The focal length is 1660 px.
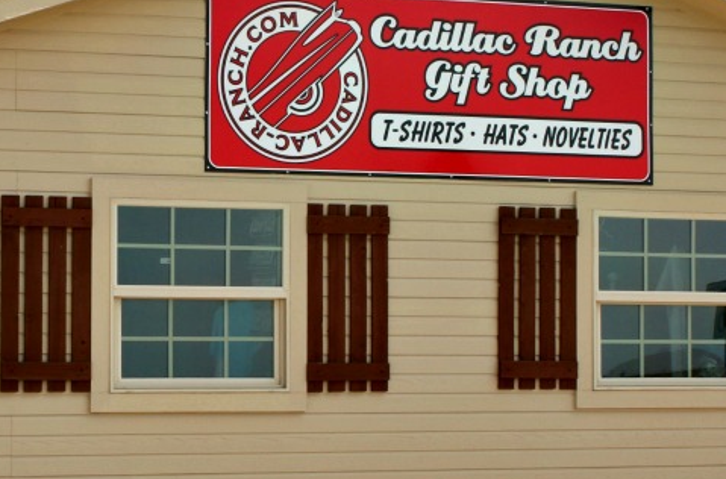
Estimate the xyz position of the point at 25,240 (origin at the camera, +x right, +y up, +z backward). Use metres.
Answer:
(-1.73, 0.00, -8.42)

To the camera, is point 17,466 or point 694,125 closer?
point 17,466

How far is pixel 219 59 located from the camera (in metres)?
8.90

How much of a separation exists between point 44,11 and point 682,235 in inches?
155

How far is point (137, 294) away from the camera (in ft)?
28.3

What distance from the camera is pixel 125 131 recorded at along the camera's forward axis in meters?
8.69

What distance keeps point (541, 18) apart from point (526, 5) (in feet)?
0.39

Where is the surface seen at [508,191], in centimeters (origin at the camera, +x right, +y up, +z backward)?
(82, 27, -945)

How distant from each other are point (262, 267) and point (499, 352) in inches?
57.3

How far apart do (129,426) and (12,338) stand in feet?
2.54

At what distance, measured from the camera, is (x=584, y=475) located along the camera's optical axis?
9.54m

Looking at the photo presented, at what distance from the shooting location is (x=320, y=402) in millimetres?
9023

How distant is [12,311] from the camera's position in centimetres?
837

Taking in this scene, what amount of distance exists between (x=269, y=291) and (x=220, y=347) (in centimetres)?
40

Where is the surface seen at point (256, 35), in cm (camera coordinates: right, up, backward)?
(-57, 110, -898)

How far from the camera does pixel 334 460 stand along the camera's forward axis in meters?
9.03

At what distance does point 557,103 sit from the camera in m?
9.60

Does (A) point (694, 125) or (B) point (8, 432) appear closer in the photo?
(B) point (8, 432)

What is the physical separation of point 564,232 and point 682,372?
1.14m

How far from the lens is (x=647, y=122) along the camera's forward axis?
32.0ft
